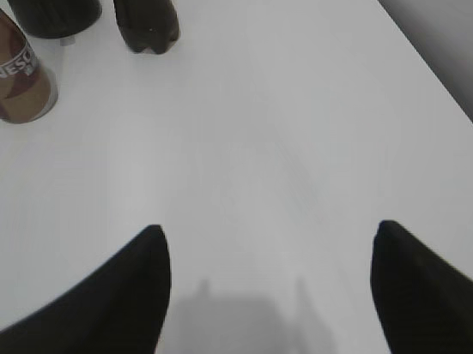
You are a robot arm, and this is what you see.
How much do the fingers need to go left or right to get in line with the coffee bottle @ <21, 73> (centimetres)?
Left 19 cm
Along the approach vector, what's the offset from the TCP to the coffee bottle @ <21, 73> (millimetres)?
232 mm
